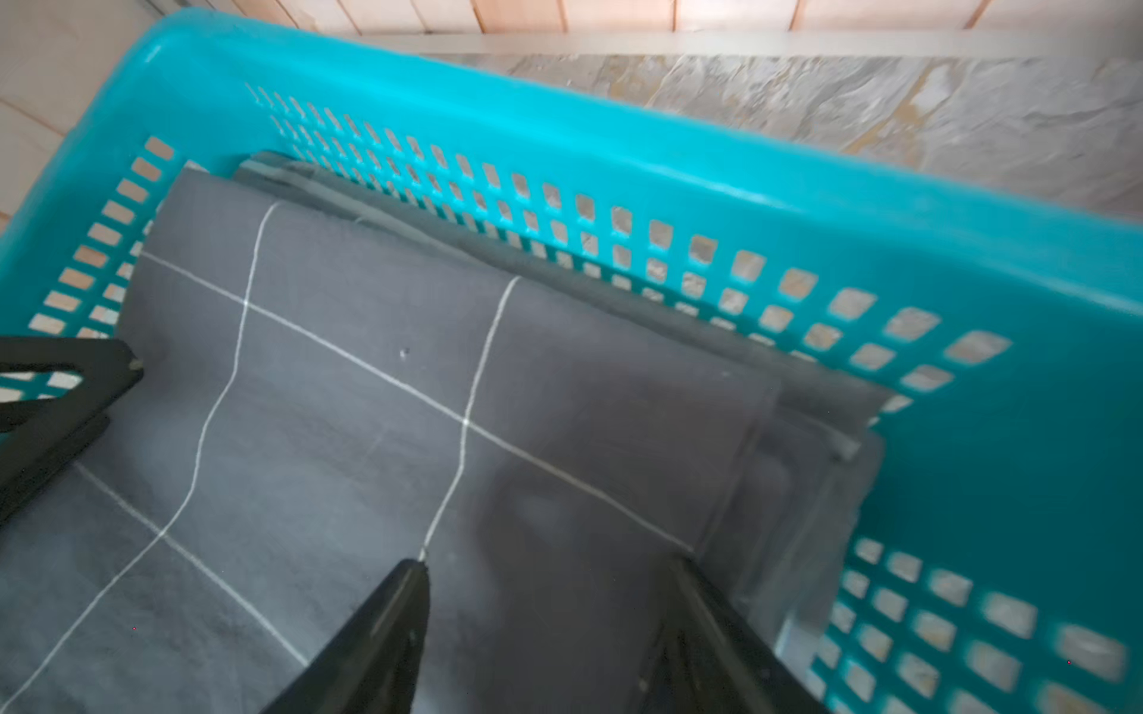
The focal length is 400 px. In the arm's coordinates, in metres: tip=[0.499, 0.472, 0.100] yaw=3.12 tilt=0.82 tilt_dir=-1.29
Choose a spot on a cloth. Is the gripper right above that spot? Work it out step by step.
Cloth: at (370, 403)
Spot straight below the gripper: (563, 578)
Gap right in the image: about -0.060 m
Gap up in the image: about 0.043 m
Image right, in the arm's axes = (cos(yaw), sin(yaw)) = (cos(3.12), sin(3.12)) = (-1.000, 0.022)
Image up, in the arm's axes = (-sin(yaw), cos(yaw)) = (-0.022, -1.000)
Move = gap right * image right + gap up * image up = -0.060 * (-1.000, 0.022) + 0.043 * (-0.022, -1.000) = (0.059, -0.044) m
Target = tip + move = (0.499, 0.472) + (0.059, -0.044) = (0.558, 0.428) m
Length of the move = sqrt(0.059^2 + (-0.044)^2) = 0.074 m
Lined up (within 0.02 m)? 0.074 >= 0.02, so no
